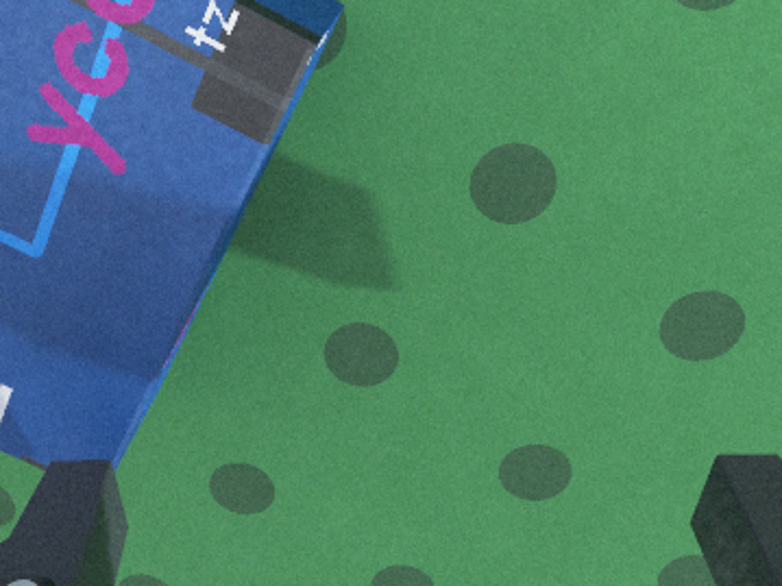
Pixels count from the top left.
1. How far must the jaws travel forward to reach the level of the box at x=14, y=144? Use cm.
1.8 centimeters.
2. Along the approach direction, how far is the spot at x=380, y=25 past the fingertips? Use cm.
4.6 centimeters.
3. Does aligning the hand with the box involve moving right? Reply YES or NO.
NO.
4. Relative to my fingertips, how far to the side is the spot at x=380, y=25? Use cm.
0.4 centimeters left.
